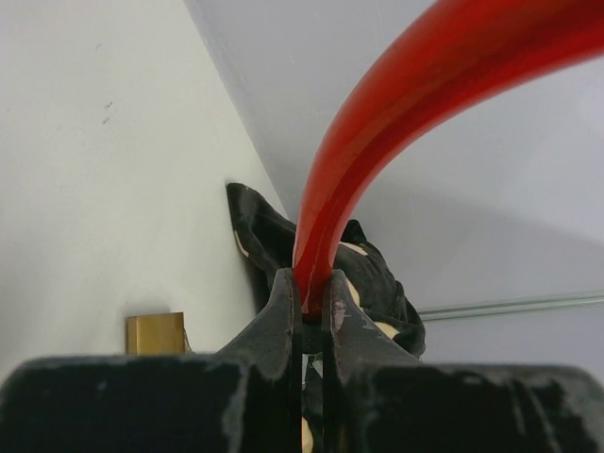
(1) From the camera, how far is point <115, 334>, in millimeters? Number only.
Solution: 328
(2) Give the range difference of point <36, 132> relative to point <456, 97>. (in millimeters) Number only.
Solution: 223
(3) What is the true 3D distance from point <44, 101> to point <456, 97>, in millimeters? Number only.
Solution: 321
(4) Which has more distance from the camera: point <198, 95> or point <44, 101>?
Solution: point <198, 95>
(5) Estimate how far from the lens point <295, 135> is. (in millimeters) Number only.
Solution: 694
